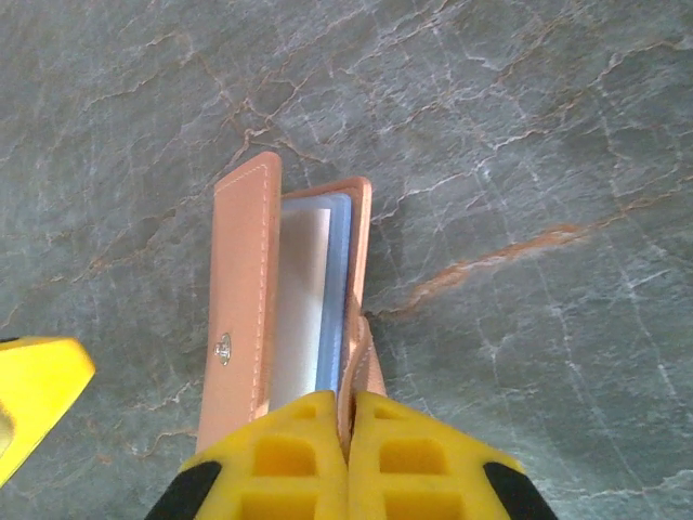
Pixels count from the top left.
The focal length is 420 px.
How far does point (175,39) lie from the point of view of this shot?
~21.8 cm
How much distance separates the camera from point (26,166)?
~29.2 cm
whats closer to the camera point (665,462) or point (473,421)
point (665,462)
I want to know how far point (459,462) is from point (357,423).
~1.9 cm
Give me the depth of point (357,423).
~7.6 cm
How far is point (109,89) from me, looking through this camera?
~24.6 cm
